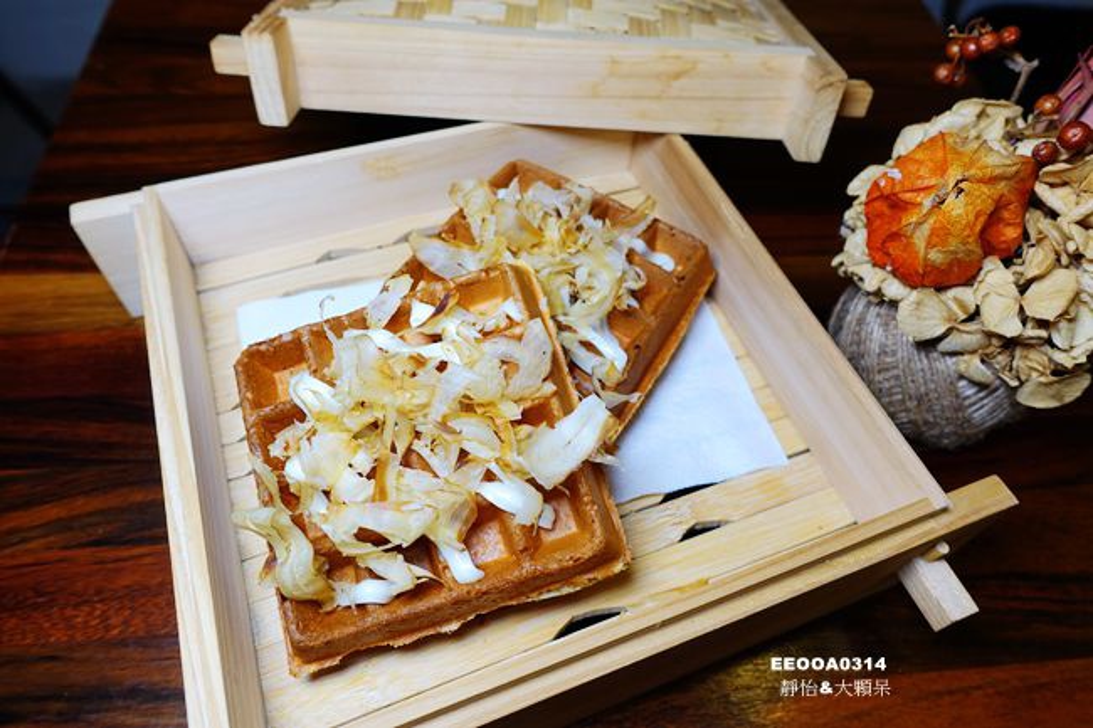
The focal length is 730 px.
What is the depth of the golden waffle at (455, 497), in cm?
25.5
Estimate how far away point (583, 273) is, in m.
0.303
